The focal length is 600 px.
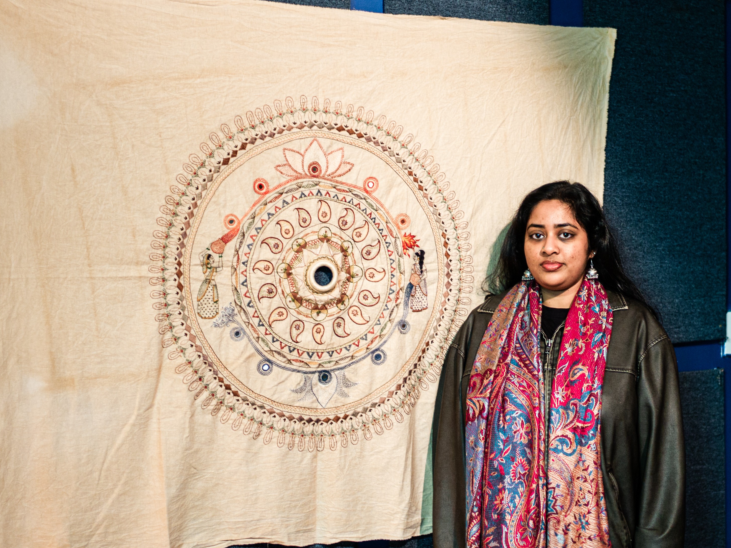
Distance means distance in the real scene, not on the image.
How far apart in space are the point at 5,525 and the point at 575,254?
4.74ft

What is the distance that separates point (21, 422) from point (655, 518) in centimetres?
144

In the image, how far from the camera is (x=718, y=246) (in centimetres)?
187

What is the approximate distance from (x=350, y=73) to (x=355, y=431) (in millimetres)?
919

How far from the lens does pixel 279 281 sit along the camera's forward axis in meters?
1.50

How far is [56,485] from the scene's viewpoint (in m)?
1.36

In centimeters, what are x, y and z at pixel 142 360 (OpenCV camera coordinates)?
(-53, 21, 142)

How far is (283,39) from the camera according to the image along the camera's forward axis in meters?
1.50

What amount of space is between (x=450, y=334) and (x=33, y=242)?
1.04 meters

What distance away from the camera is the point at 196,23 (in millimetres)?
1449

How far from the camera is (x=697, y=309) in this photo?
1842 mm

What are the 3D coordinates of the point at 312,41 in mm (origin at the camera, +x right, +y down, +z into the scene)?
(-132, -584, 1522)

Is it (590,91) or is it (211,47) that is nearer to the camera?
(211,47)

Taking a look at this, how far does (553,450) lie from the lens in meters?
1.31

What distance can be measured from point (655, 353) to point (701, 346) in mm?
639

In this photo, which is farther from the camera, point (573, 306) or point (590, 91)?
point (590, 91)

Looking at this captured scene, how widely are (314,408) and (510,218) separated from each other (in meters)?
0.73

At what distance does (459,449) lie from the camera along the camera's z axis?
4.74 feet

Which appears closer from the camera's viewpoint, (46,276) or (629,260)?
(46,276)

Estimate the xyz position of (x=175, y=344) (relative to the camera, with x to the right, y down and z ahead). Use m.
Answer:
(-0.46, 0.17, 1.44)

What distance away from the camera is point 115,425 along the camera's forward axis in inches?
55.0
